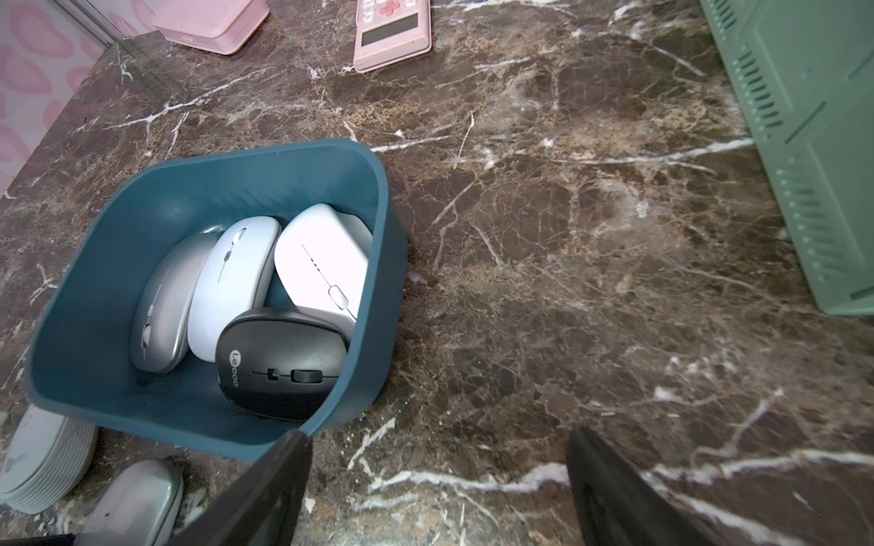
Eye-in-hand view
Moving straight along its axis, the tool tip reaches the level of the white mouse at (238,268) after 14.2 centimeters.
The gap from the gripper tips to the black mouse at (280,351) is around 11.9 centimeters.
Relative to the gripper, the white mouse at (238,268) is on the left.
